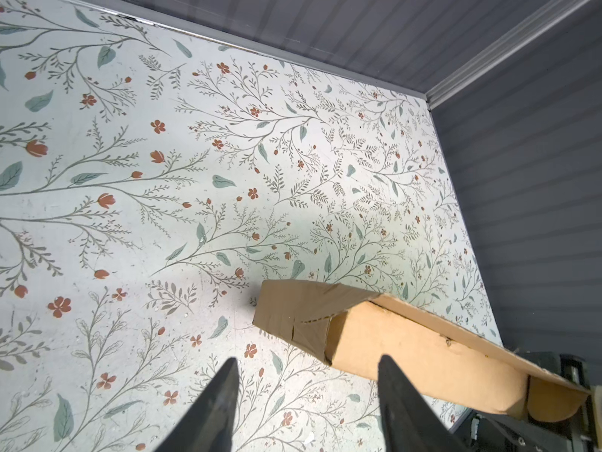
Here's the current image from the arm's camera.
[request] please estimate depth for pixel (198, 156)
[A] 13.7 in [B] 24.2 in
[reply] [A] 13.7 in
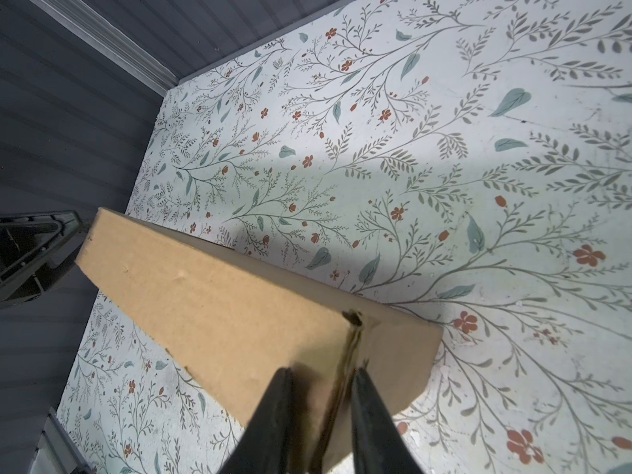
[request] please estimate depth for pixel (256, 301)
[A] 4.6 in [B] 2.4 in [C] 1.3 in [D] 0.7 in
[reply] [A] 4.6 in
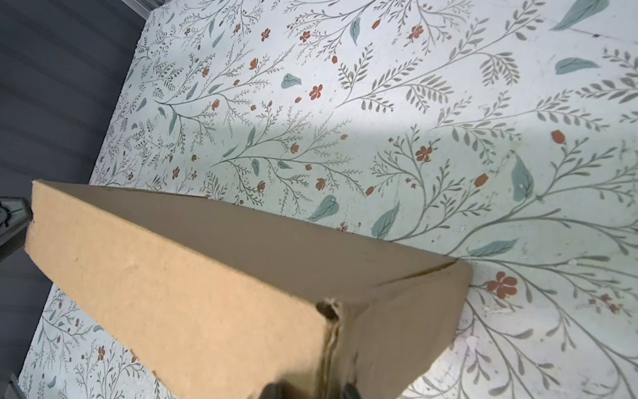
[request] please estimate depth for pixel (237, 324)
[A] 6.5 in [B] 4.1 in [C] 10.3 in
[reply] [B] 4.1 in
